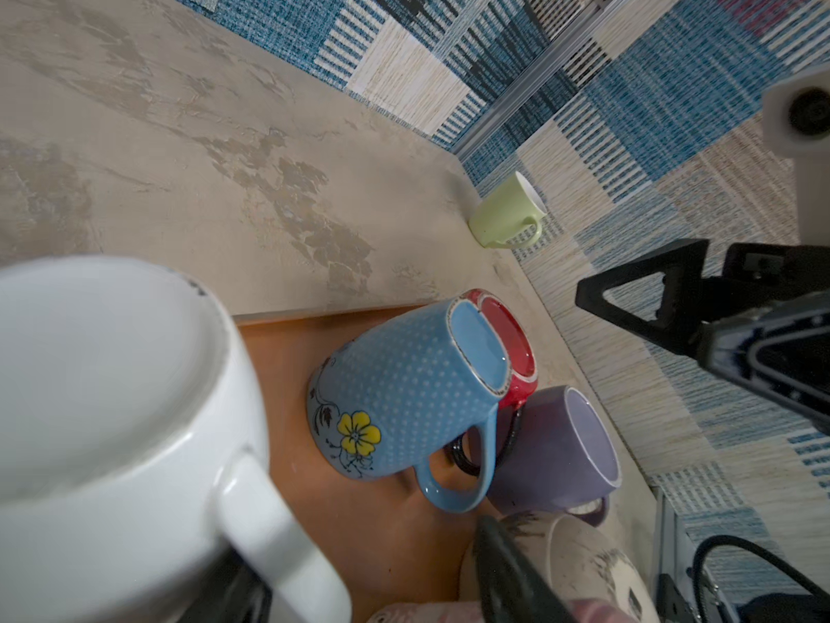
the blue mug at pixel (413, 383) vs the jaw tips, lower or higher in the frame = higher
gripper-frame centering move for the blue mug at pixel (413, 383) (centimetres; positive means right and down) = (1.9, 2.3)
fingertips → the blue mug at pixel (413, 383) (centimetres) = 8.0
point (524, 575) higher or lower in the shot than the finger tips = lower
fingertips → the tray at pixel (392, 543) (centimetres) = 14.6
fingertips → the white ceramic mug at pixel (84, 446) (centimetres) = 6.7
